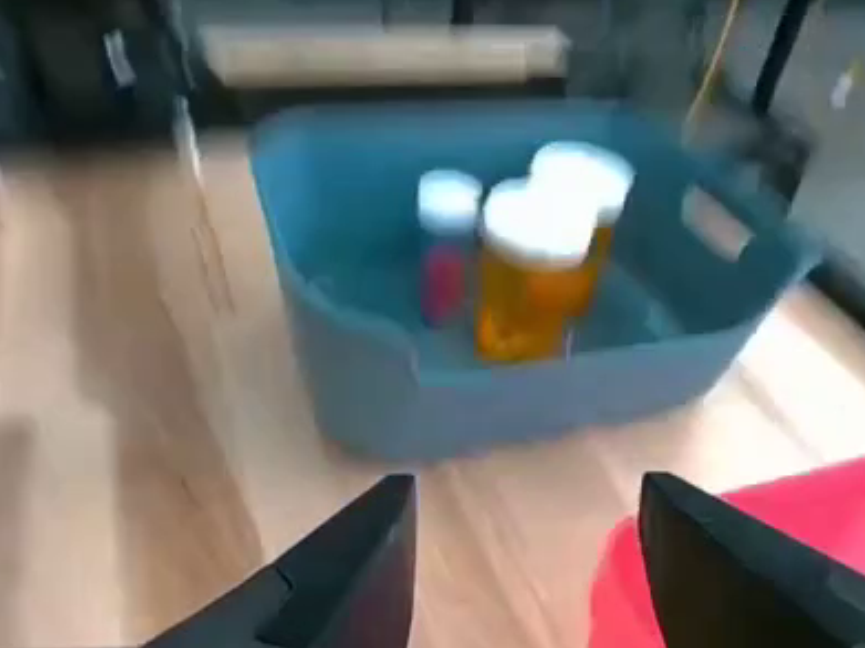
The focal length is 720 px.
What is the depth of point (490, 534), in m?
0.260
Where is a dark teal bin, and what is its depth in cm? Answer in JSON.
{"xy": [414, 401], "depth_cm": 24.1}
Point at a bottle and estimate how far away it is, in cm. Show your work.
Position in the image: (536, 231)
Endpoints: (481, 268), (582, 276)
Size in the image = √((582 - 481)² + (276 - 268)²) = 101 px
Actual size ≈ 4.4 cm
Distance from the camera = focal length · actual size / size in the image = 720 · 4.4 / 101 = 31.4 cm
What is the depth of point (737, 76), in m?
3.331
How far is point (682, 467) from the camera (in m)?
0.297
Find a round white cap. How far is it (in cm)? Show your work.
Position in the image: (447, 189)
Endpoints: (419, 201), (478, 201)
Size in the image = 478 - 419 = 59 px
Actual size ≈ 2.6 cm
Distance from the camera = focal length · actual size / size in the image = 720 · 2.6 / 59 = 31.7 cm
